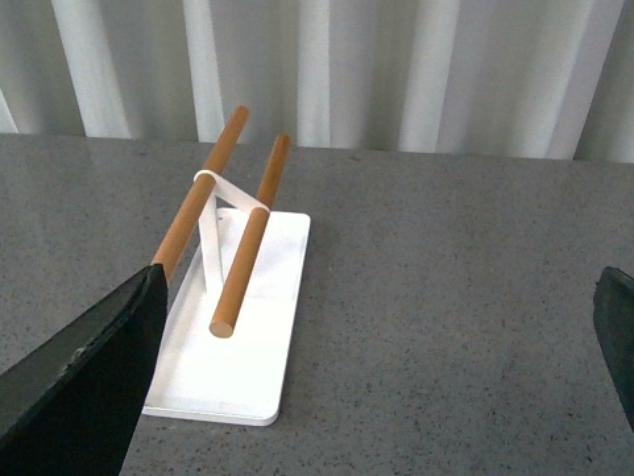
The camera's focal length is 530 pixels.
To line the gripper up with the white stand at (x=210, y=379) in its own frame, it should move 10 centimeters to the left and 26 centimeters down.
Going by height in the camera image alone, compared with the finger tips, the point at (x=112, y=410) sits lower.
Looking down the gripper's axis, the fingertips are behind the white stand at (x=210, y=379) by 19 centimeters.
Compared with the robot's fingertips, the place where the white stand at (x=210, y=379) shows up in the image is lower.
